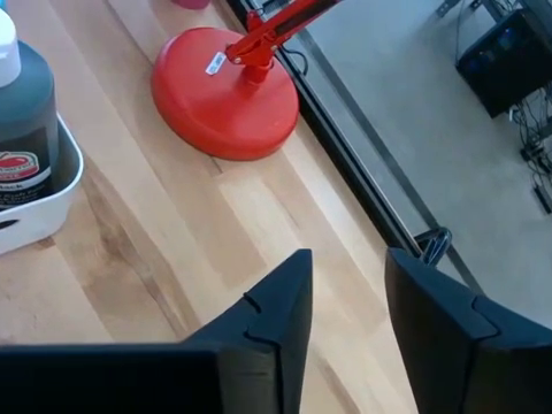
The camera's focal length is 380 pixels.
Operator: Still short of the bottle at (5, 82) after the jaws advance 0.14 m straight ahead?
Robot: no
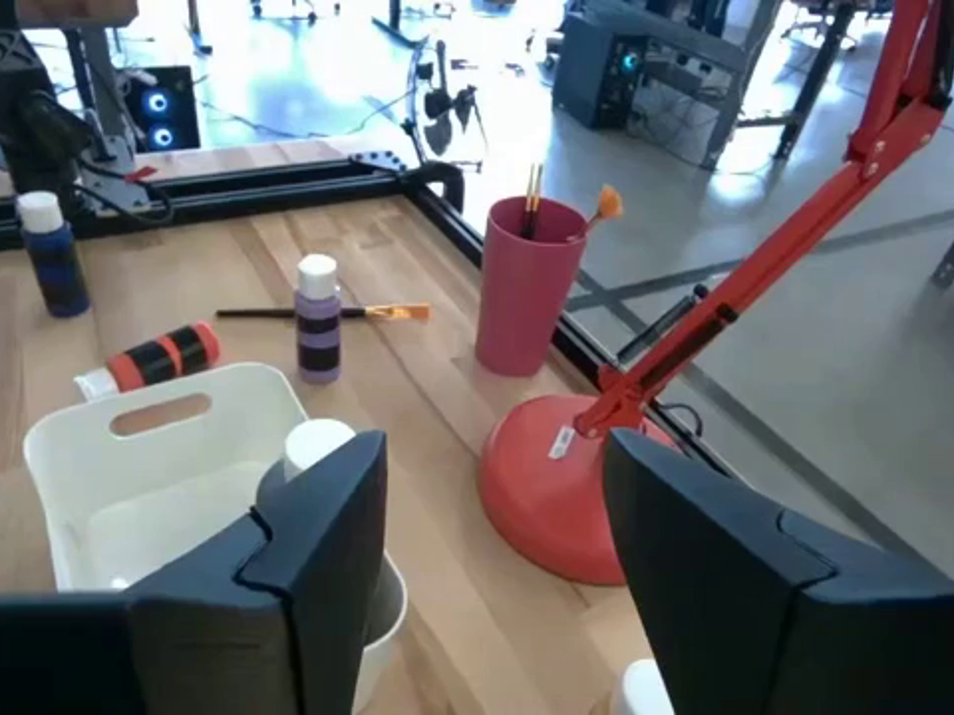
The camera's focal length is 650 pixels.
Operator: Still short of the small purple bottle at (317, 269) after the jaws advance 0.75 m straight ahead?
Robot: no
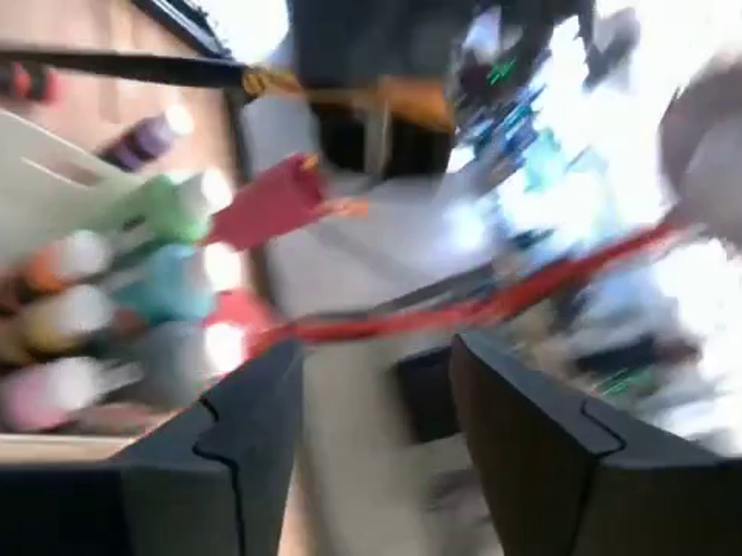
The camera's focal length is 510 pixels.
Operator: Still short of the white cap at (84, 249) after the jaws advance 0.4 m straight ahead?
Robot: no
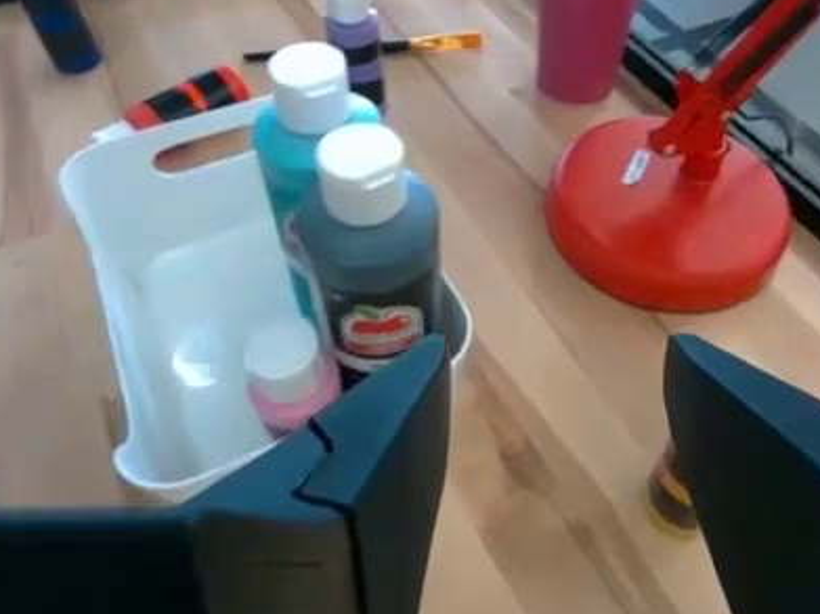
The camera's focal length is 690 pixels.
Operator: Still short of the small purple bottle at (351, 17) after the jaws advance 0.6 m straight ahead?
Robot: no
